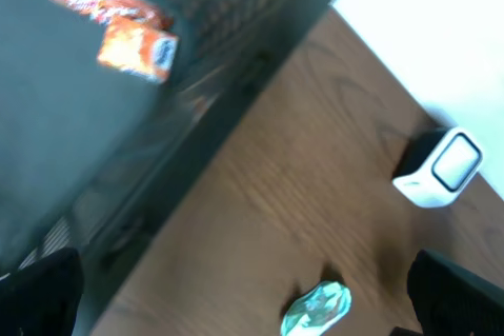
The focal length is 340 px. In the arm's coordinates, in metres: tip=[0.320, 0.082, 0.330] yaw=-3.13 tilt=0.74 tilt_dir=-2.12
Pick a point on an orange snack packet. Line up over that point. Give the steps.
Orange snack packet: at (137, 52)
Spot straight below the gripper: (115, 214)
Error right in the picture ≈ 0.004 m
Error up in the picture ≈ 0.174 m
Picture right, in the arm's axes = (cos(yaw), sin(yaw)) = (cos(-3.13), sin(-3.13)) = (-1.000, -0.012)
Picture up, in the arm's axes = (-sin(yaw), cos(yaw)) = (0.012, -1.000)
Move = error right · picture right + error up · picture up = 0.004 · (-1.000, -0.012) + 0.174 · (0.012, -1.000) = (-0.002, -0.174) m
Target = tip + move = (0.320, 0.082) + (-0.002, -0.174) = (0.318, -0.092) m
Distance to move = √((-0.002)² + (-0.174)²) = 0.174 m
Already lined up (within 0.02 m)? 0.174 ≥ 0.02, so no
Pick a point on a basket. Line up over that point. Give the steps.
Basket: at (246, 3)
Spot straight below the gripper: (115, 214)
Error right in the picture ≈ 0.084 m
Error up in the picture ≈ 0.195 m
Picture right, in the arm's axes = (cos(yaw), sin(yaw)) = (cos(-3.13), sin(-3.13)) = (-1.000, -0.012)
Picture up, in the arm's axes = (-sin(yaw), cos(yaw)) = (0.012, -1.000)
Move = error right · picture right + error up · picture up = 0.084 · (-1.000, -0.012) + 0.195 · (0.012, -1.000) = (-0.082, -0.196) m
Target = tip + move = (0.320, 0.082) + (-0.082, -0.196) = (0.238, -0.114) m
Distance to move = √((-0.082)² + (-0.196)²) = 0.212 m
Already lined up (within 0.02 m)? 0.212 ≥ 0.02, so no
